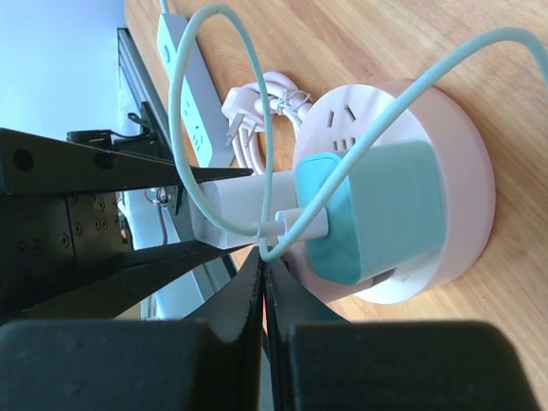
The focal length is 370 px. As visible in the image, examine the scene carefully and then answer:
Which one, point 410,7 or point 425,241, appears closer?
point 425,241

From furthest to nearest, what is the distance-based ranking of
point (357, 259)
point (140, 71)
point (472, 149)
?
point (140, 71) > point (472, 149) > point (357, 259)

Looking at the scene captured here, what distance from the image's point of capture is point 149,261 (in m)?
0.165

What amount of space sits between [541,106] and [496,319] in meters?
0.085

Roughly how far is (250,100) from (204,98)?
105 millimetres

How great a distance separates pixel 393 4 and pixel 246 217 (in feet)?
0.378

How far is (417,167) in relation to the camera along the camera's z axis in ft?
0.402

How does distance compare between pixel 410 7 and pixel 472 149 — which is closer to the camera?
pixel 472 149

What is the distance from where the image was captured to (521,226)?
13.4 cm

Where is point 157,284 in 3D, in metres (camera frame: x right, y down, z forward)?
(-0.052, 0.035, 0.163)

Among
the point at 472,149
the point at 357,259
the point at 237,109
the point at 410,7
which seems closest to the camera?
the point at 357,259

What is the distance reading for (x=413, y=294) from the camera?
151 mm

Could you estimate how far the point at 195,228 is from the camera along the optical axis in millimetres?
197

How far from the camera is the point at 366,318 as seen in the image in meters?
0.223

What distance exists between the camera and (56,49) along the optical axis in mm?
676

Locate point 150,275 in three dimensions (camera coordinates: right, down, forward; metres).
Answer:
(-0.054, 0.030, 0.160)

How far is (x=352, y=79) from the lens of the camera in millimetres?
193

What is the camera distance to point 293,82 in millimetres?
237

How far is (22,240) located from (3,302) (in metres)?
0.023

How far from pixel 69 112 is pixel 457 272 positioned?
850 millimetres

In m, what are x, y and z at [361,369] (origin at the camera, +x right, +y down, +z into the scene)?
(0.007, 0.014, 0.031)

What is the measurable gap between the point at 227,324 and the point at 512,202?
11.8 centimetres

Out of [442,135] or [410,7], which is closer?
[442,135]
